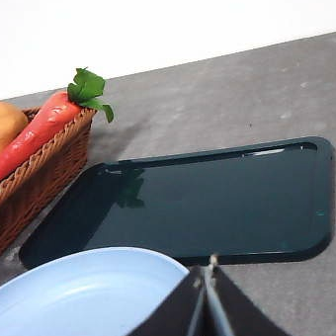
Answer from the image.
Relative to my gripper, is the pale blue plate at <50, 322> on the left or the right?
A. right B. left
B
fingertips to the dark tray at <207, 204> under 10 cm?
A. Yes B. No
B
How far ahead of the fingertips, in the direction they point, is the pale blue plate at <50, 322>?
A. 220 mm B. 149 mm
B
